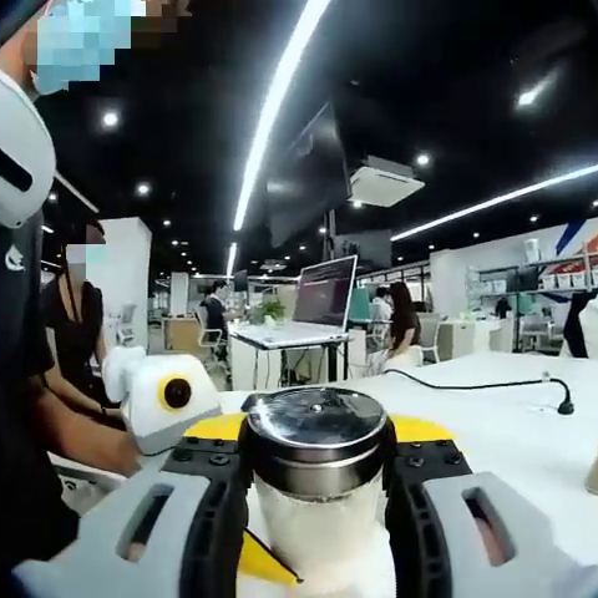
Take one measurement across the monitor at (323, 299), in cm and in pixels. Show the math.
Physical span ≈ 21.7 cm
Edge pixels: (320, 323), (329, 261)
Apparent span = √((329 - 320)² + (323 - 261)²) = 63 px
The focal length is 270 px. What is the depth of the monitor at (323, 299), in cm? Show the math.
Distance from the camera = focal length · physical span / apparent span = 270 · 21.7 / 63 = 93.0 cm
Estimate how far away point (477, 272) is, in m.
4.834
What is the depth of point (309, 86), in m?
1.890
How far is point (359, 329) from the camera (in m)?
2.352
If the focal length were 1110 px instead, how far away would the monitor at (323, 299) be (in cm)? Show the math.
Distance from the camera = focal length · physical span / apparent span = 1110 · 21.7 / 63 = 382.3 cm
